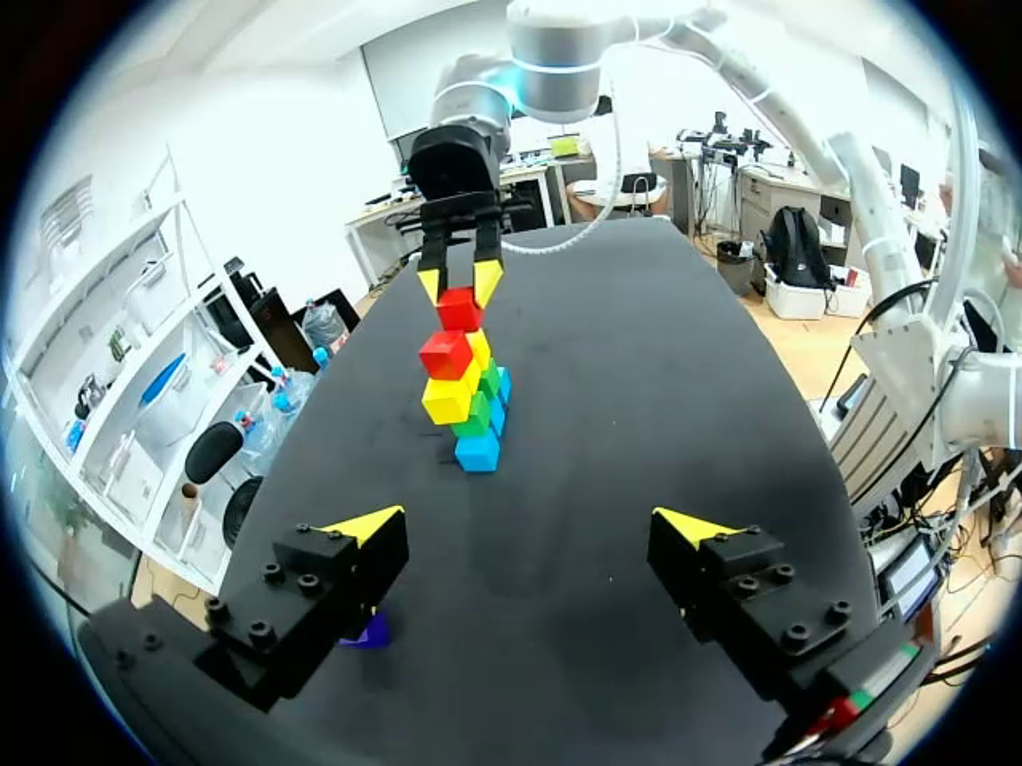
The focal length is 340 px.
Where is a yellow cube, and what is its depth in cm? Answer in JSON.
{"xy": [444, 398], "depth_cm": 26.2}
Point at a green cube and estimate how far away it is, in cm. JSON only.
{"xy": [476, 426], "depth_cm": 29.1}
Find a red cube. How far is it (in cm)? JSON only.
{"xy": [444, 355], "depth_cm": 25.5}
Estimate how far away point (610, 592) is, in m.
0.207
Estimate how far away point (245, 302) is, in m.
1.407
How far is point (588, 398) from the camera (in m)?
0.351
